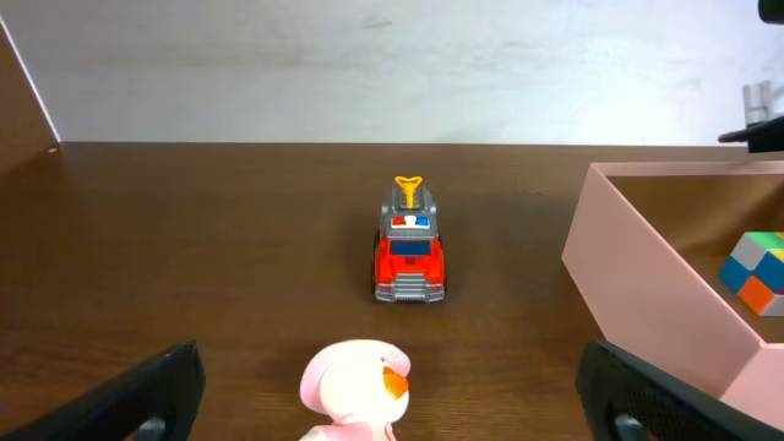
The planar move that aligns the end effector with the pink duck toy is 1 inch to the left and 4 inches down.
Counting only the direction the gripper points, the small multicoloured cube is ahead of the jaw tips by 8 inches.
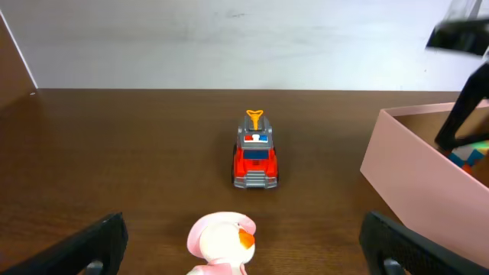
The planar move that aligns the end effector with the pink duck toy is 1 inch to the left and 4 inches down.
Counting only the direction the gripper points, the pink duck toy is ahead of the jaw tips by 4 inches.
